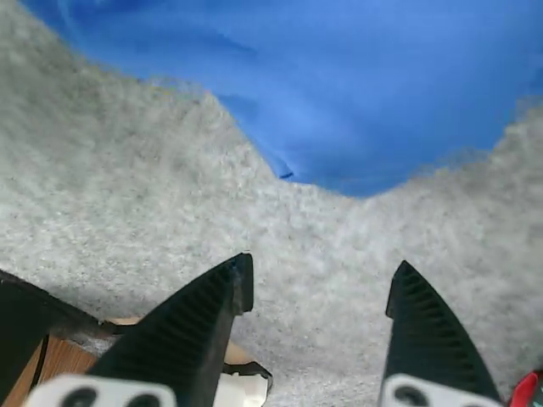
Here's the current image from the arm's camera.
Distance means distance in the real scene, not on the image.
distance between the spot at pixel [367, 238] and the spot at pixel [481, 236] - 5cm
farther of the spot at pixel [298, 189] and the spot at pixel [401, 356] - The spot at pixel [298, 189]
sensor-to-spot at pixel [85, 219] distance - 18cm
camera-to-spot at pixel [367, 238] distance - 17cm
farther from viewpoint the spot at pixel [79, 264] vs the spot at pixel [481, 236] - The spot at pixel [79, 264]
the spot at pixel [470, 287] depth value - 19cm
